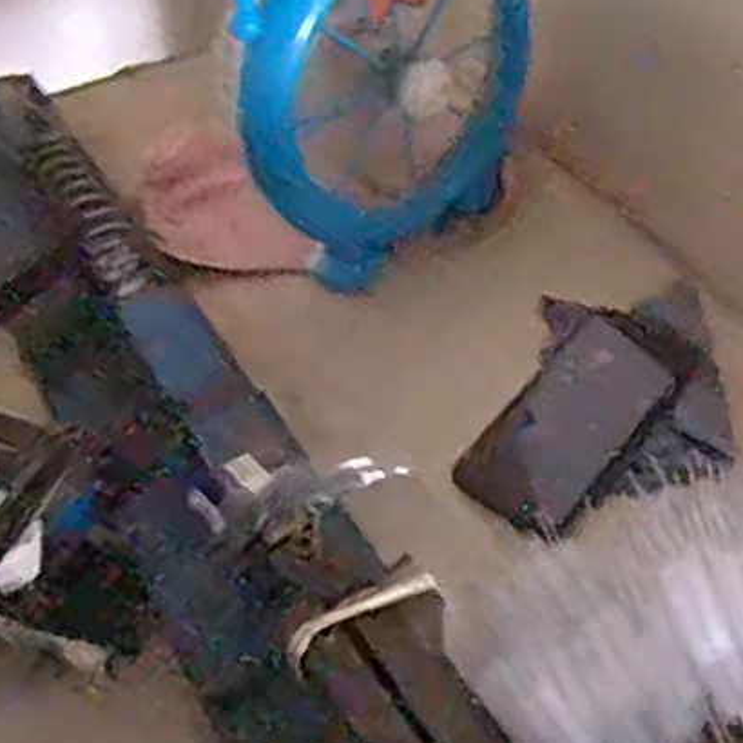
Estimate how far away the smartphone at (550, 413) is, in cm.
62.6
